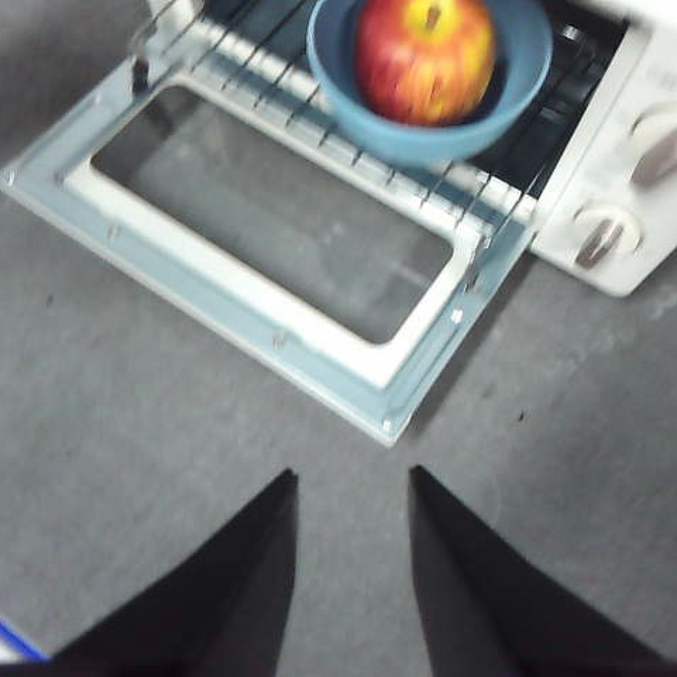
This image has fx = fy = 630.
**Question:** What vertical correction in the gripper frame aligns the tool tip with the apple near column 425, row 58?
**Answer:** Shift 8.6 centimeters up.

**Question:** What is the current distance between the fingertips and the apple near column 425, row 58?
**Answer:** It's 24.5 centimeters.

